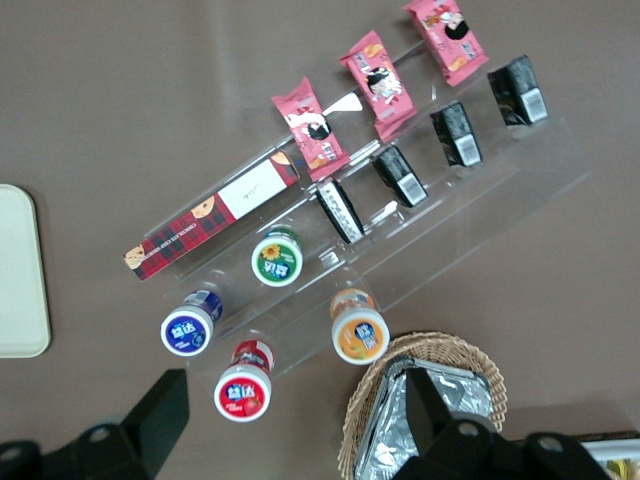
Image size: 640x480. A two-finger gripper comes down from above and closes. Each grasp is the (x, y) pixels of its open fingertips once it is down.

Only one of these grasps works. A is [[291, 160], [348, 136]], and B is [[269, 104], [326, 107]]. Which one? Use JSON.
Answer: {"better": "B", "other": "blocked"}

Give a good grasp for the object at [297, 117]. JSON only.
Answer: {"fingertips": [[278, 128], [329, 109]]}

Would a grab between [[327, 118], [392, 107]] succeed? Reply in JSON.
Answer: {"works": false, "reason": "finger_hits_object"}

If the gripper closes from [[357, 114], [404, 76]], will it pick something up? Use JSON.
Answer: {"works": true}

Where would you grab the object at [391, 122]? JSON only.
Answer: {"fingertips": [[357, 113], [397, 64]]}

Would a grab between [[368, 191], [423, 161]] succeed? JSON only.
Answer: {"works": true}

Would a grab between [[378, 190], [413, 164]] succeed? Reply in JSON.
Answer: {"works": true}

